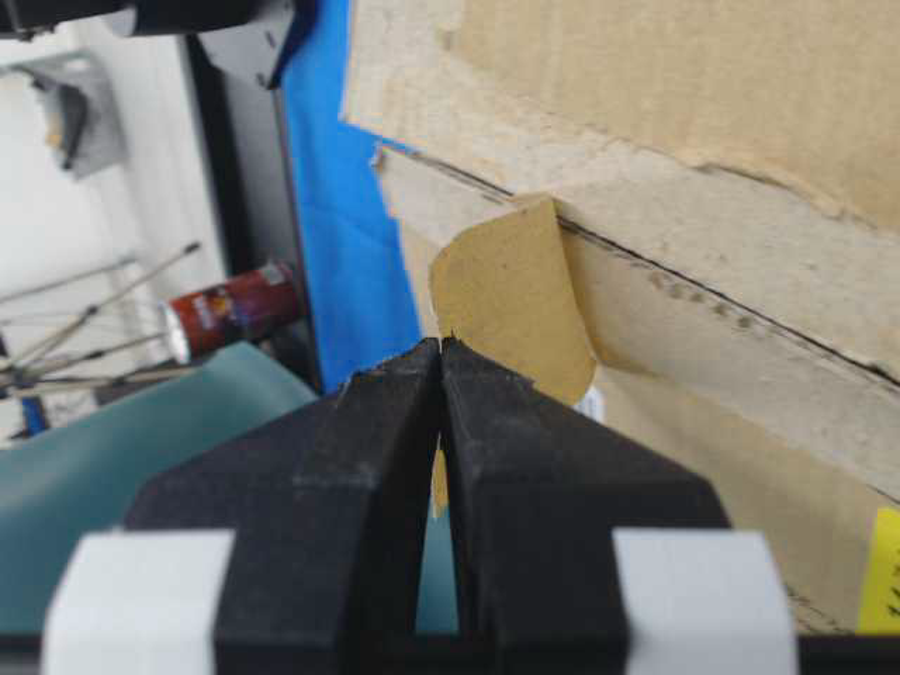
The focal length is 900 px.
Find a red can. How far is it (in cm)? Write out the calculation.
Location: (232, 308)
Opposite edges: (222, 283), (242, 339)
Apparent span = √((242 - 222)² + (339 - 283)²) = 59 px
Physical span ≈ 4.8 cm
Distance = focal length · physical span / apparent span = 900 · 4.8 / 59 = 73.2 cm
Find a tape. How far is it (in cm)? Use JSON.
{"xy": [506, 288], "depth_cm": 19.3}
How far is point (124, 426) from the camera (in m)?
0.775
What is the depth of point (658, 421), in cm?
21.8
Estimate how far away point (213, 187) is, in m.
0.784
